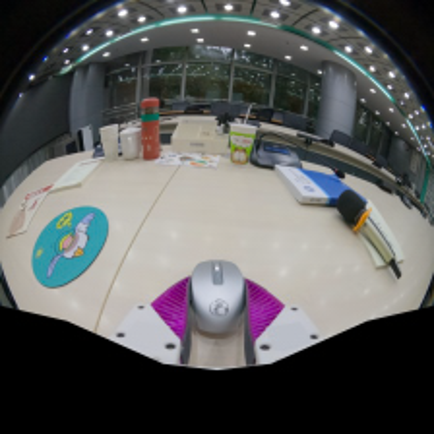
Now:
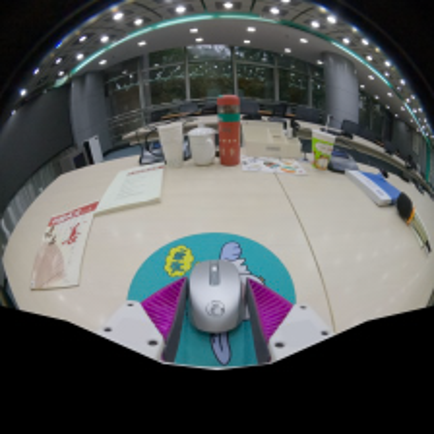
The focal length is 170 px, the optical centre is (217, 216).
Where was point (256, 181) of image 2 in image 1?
[154, 172]
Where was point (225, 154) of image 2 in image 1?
[144, 149]
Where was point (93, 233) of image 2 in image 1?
[43, 204]
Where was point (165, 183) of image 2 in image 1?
[95, 172]
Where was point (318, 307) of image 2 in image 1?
[106, 272]
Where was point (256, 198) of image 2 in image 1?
[138, 185]
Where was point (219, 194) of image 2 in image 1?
[116, 181]
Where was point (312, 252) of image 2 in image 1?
[138, 231]
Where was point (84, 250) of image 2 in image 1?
[35, 213]
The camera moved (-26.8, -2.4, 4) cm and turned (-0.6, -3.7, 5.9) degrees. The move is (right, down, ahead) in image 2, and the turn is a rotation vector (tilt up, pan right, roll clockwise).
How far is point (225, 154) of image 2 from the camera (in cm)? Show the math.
Match in image 1: (144, 149)
Lens distortion: too large to triangulate
Depth by eye ≈ 49.4 cm
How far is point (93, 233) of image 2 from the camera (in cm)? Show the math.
Match in image 1: (43, 204)
Lens distortion: too large to triangulate
Depth by eye ≈ 29.2 cm
